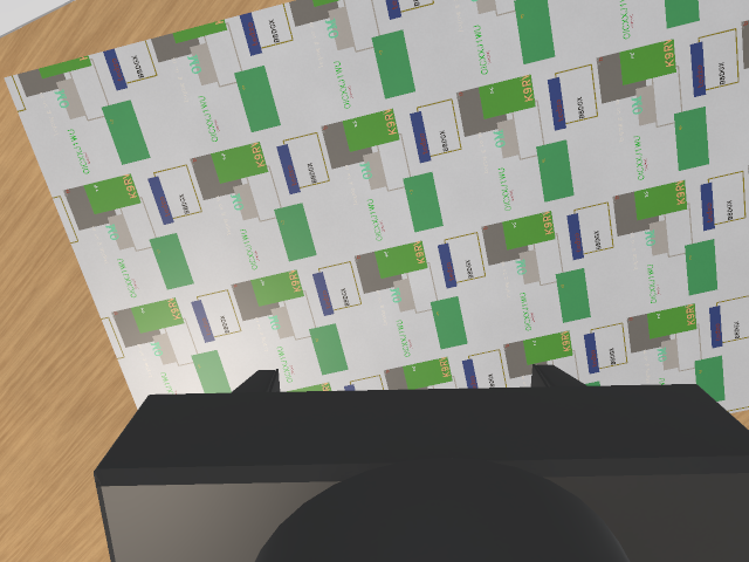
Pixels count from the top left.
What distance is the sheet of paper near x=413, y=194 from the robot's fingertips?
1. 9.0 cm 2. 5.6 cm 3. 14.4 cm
1
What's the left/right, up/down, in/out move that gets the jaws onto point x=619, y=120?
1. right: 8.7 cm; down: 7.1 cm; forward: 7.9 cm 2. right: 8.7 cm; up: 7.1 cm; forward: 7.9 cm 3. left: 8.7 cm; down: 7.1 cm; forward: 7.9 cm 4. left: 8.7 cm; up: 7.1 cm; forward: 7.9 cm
2
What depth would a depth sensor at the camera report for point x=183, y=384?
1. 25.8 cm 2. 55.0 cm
1
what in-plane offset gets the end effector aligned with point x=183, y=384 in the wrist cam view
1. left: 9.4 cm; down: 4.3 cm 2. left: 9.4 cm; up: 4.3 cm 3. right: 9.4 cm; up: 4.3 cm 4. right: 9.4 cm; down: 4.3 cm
1
